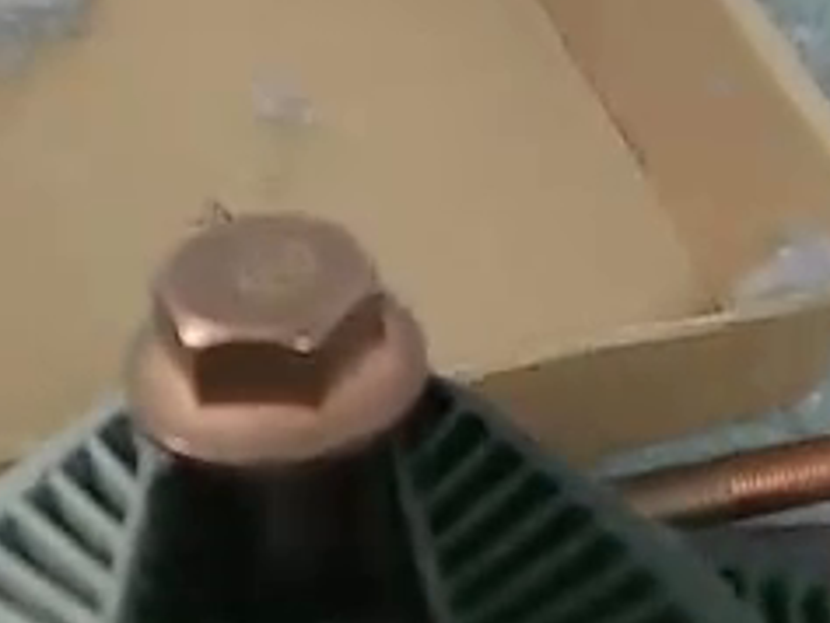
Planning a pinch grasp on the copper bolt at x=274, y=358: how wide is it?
Roughly 2.0 cm.

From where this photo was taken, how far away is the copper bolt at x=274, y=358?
Roughly 10.2 cm.

